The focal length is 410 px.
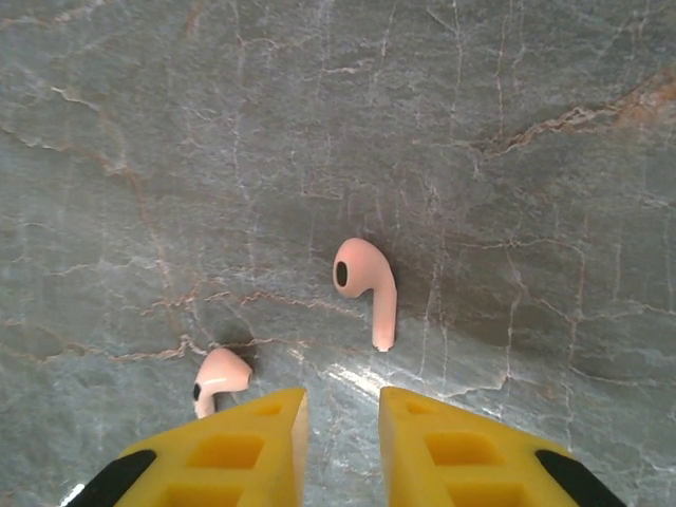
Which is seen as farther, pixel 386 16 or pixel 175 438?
pixel 386 16

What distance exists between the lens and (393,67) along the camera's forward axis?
0.106m

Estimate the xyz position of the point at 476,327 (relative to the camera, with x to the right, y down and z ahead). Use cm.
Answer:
(3.6, 2.1, 11.0)

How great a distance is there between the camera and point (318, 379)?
130 millimetres

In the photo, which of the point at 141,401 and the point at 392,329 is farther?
the point at 141,401

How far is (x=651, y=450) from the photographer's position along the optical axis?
10.0cm

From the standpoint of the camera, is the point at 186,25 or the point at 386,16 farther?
the point at 186,25

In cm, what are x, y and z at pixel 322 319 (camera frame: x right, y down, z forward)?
(-0.6, 2.1, 12.6)

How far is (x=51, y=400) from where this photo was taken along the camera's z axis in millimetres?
182

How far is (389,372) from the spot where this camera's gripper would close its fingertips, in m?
0.031

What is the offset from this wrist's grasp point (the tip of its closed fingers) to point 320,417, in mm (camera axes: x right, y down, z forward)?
(-7, 19, 39)

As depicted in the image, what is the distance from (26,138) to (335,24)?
132 mm

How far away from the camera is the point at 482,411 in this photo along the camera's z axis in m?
0.113

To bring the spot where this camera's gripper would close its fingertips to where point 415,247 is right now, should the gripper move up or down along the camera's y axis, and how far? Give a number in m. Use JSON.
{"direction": "up", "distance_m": 0.036}

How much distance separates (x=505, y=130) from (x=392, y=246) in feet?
0.133

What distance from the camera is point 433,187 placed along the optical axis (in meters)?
0.107

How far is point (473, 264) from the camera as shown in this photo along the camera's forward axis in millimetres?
107

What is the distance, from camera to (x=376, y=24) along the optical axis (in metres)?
0.105

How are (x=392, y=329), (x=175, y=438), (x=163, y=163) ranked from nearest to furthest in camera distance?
1. (x=175, y=438)
2. (x=392, y=329)
3. (x=163, y=163)

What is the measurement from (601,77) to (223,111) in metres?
0.100

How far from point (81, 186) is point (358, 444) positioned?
0.442ft

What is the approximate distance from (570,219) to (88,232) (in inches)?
6.36

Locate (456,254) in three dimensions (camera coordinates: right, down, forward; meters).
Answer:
(0.030, 0.001, 0.108)

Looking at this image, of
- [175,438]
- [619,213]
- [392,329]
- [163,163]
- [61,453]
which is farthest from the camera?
[61,453]

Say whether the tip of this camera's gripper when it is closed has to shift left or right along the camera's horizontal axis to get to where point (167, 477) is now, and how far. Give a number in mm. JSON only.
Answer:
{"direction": "left", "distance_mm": 25}

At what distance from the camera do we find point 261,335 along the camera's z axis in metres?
0.135

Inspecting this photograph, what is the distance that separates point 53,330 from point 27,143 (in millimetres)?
77
